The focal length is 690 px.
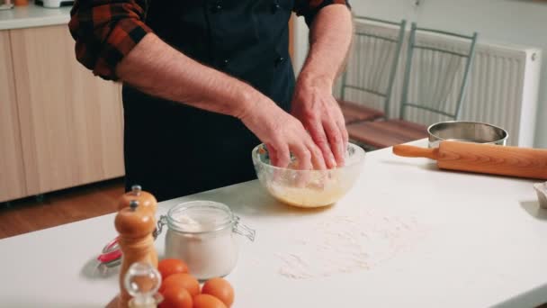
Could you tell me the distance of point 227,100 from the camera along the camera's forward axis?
1178 mm

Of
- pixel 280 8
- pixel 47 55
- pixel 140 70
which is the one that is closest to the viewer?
pixel 140 70

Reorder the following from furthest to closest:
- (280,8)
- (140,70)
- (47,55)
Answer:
(47,55)
(280,8)
(140,70)

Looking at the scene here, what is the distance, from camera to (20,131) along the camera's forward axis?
2984mm

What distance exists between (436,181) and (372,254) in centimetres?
38

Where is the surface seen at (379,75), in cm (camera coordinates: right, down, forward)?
(54, -40, 348)

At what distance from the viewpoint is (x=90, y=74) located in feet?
10.1

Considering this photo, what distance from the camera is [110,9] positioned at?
1153 millimetres

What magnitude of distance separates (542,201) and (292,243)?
50cm

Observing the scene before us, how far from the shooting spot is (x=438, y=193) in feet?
4.49

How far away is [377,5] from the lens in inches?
143

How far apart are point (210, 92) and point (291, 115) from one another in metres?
0.20

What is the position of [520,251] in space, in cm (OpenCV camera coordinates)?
(41, 16, 113)

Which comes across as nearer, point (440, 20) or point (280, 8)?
point (280, 8)

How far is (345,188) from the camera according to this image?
126cm

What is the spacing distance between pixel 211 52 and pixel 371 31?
221 cm

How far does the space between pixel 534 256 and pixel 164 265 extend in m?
0.61

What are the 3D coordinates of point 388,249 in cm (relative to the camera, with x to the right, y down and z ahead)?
(19, 16, 112)

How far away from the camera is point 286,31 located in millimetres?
1564

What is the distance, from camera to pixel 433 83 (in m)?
3.25

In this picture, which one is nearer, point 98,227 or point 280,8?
point 98,227

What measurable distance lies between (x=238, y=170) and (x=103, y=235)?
431 millimetres

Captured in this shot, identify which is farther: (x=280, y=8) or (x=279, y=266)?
(x=280, y=8)
